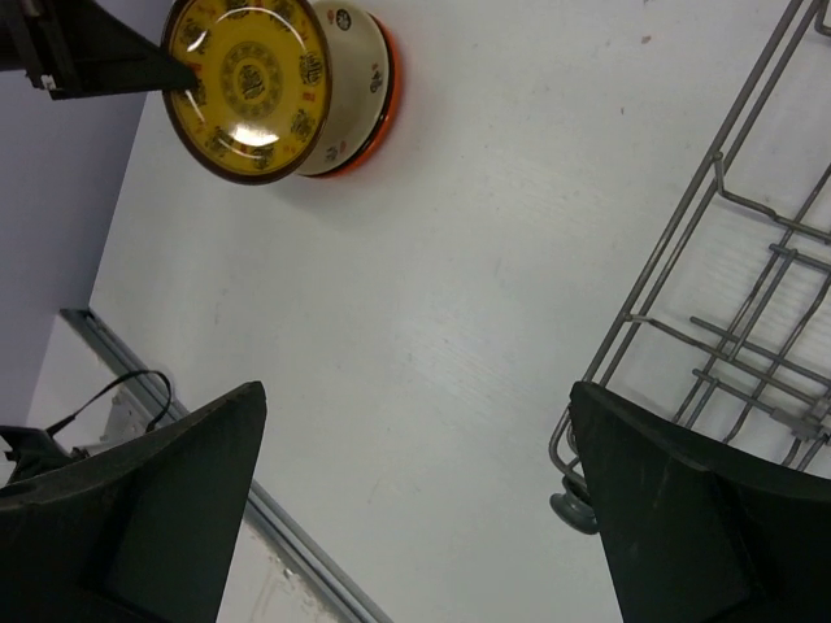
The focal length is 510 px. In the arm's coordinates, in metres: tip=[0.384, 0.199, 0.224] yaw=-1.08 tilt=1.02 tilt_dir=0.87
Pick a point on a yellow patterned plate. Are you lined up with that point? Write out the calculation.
Yellow patterned plate: at (252, 120)
Where the gripper would land, going straight down: (597, 366)
Offset right in the image ≈ -0.228 m
Offset up in the image ≈ 0.192 m
Image right, in the arm's axes = (cos(yaw), sin(yaw)) = (cos(-1.08), sin(-1.08)) = (0.471, -0.882)
Image up, in the arm's axes = (-sin(yaw), cos(yaw)) = (0.882, 0.471)
Move = offset right × image right + offset up × image up = -0.228 × (0.471, -0.882) + 0.192 × (0.882, 0.471) = (0.062, 0.292) m
Goal = tip + move = (0.384, 0.199) + (0.062, 0.292) = (0.446, 0.491) m
Length of the move = √(0.062² + 0.292²) = 0.299 m
Lined up (within 0.02 m)? 0.299 ≥ 0.02, so no
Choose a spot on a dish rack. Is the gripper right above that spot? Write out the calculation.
Dish rack: at (745, 369)
Where the gripper would land, going straight down: (597, 366)
Offset right in the image ≈ 0.086 m
Offset up in the image ≈ -0.001 m
Image right, in the arm's axes = (cos(yaw), sin(yaw)) = (cos(-1.08), sin(-1.08)) = (0.471, -0.882)
Image up, in the arm's axes = (-sin(yaw), cos(yaw)) = (0.882, 0.471)
Move = offset right × image right + offset up × image up = 0.086 × (0.471, -0.882) + (-0.001) × (0.882, 0.471) = (0.040, -0.076) m
Goal = tip + move = (0.384, 0.199) + (0.040, -0.076) = (0.424, 0.123) m
Length of the move = √(0.040² + (-0.076)²) = 0.086 m
Lined up (within 0.02 m)? 0.086 ≥ 0.02, so no
